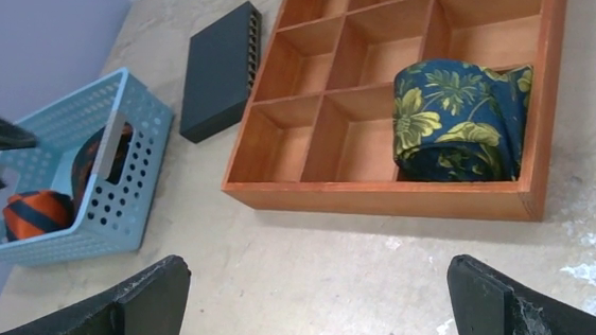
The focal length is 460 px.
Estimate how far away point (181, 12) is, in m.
0.699
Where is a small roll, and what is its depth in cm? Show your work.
Pixel: (461, 103)
Edge pixels: (393, 120), (525, 120)
Apparent size = 525 - 393 = 132 px
True size ~ 7.8 cm
Distance from the camera = focal length * true size / apparent size = 460 * 7.8 / 132 = 27.2 cm
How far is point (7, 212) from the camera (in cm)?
59.1
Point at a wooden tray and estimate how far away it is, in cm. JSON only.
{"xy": [381, 12], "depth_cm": 39.4}
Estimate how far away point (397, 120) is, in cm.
29.3
